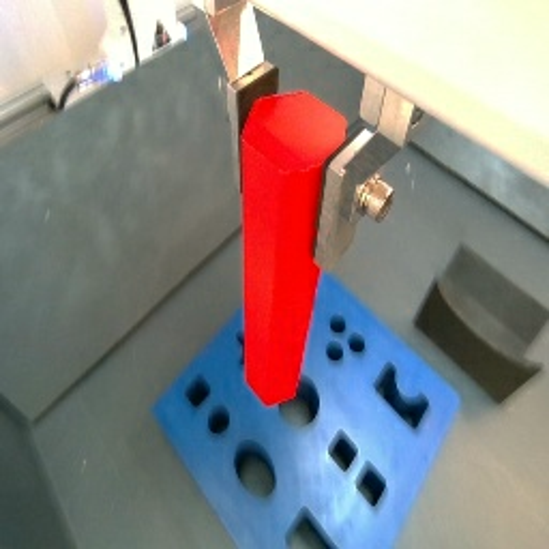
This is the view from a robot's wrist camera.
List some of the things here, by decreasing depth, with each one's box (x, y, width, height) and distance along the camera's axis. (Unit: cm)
1. dark gray curved block: [416, 247, 133, 154]; 44.1 cm
2. blue board with holes: [154, 274, 305, 275]; 35.8 cm

